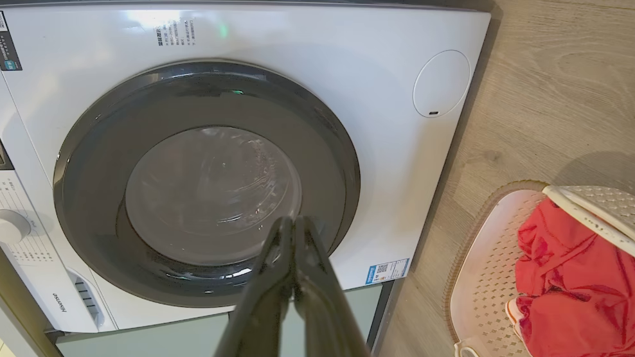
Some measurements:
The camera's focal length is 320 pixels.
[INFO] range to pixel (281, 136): 488 mm.
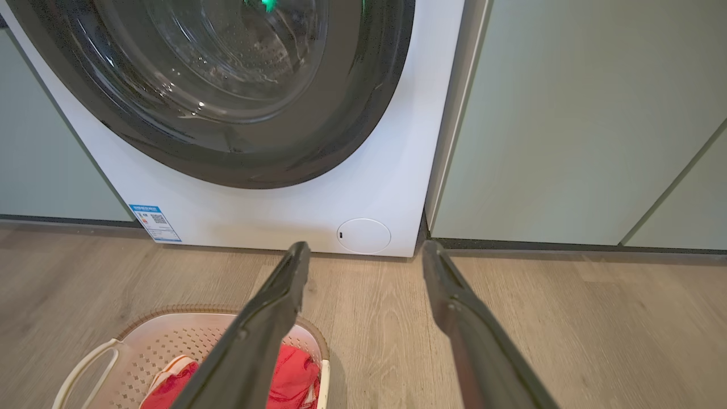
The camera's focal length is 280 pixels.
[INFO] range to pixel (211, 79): 406 mm.
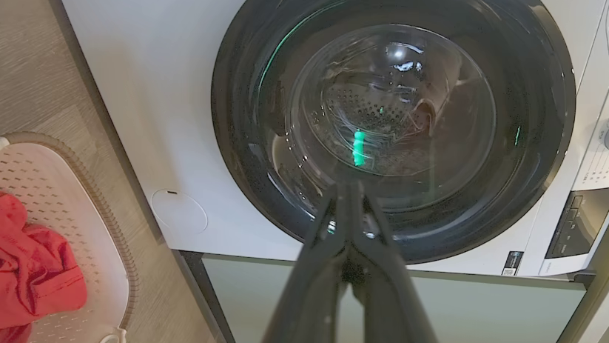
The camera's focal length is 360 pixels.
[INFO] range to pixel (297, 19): 428 mm.
